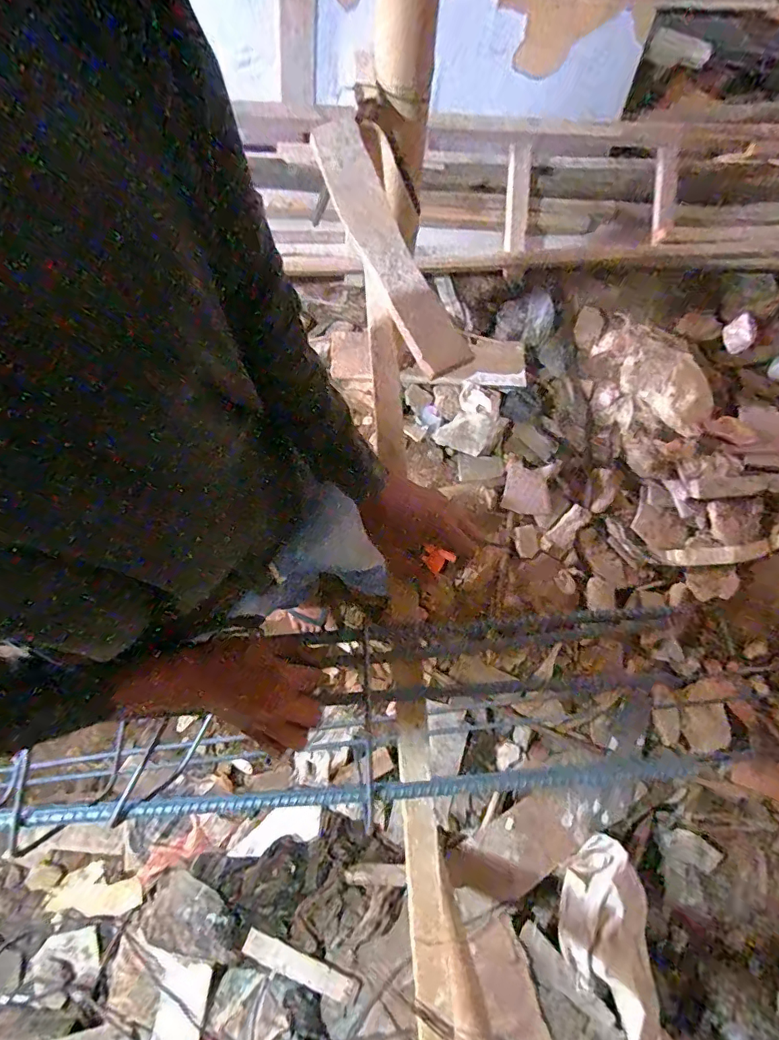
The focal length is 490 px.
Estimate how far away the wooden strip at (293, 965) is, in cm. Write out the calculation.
Edges: (245, 940), (351, 995)
True size ≈ 26.8 cm
Size in pixels = √((351 − 245)² + (995 − 940)²) = 119 px
Distance = focal length × true size ÷ size in pixels = 490 × 26.8 ÷ 119 = 110.4 cm
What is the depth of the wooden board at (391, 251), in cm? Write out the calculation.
Edges: (322, 123), (450, 373)
True size ≈ 35.0 cm
Size in pixels = √((450 − 322)² + (373 − 123)²) = 281 px
Distance = focal length × true size ÷ size in pixels = 490 × 35.0 ÷ 281 = 61.0 cm
